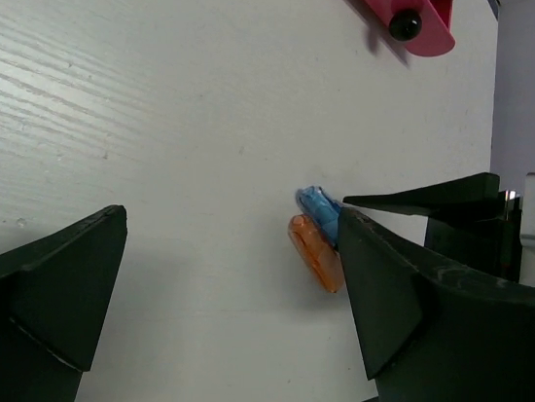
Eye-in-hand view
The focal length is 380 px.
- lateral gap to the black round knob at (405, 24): right: 6.3 inches
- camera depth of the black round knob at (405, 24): 14.4 inches
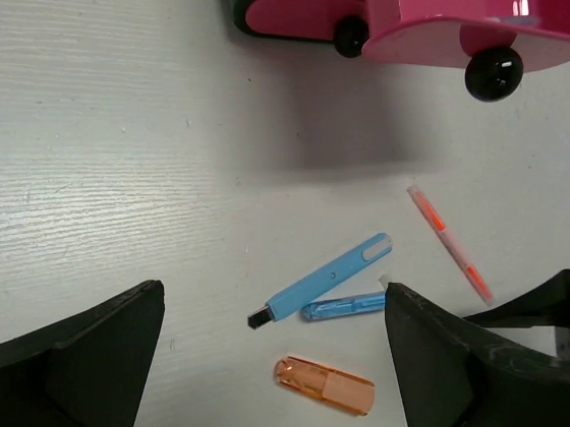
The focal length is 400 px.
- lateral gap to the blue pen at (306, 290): right: 0.8 inches
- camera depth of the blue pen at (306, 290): 12.0 inches
